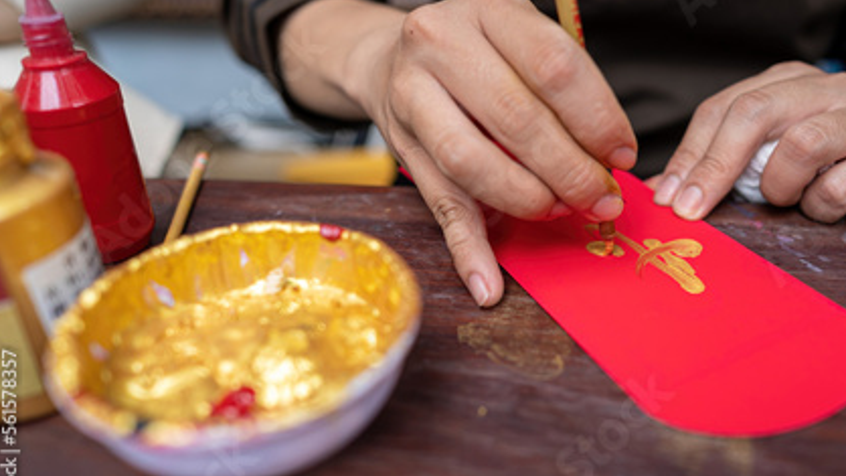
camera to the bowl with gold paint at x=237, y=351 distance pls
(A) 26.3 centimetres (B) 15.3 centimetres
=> (A)
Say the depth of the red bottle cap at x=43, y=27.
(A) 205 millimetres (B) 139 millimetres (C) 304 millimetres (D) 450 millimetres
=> (C)
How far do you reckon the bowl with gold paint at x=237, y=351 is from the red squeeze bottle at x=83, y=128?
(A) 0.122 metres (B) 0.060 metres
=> (A)
